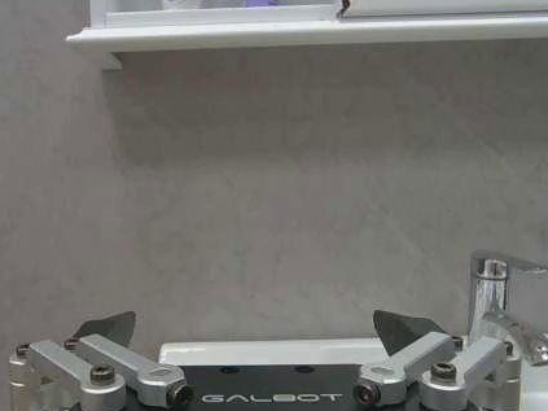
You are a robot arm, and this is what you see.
Prompt: What's the depth to the spot at pixel (x=542, y=53)? [inches] Format: JSON
Response: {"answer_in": 25.4}

Prompt: What's the depth to the spot at pixel (x=433, y=302)? [inches] Format: JSON
Response: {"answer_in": 26.1}

Prompt: What's the depth to the spot at pixel (x=239, y=279)? [inches] Format: JSON
Response: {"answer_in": 25.4}

Prompt: What's the depth to the spot at pixel (x=36, y=87)? [inches] Format: JSON
Response: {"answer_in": 24.2}

Prompt: What's the depth to the spot at pixel (x=391, y=293)? [inches] Format: JSON
Response: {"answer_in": 25.9}

Prompt: What's the depth to the spot at pixel (x=17, y=20)? [inches] Format: JSON
Response: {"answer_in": 23.8}

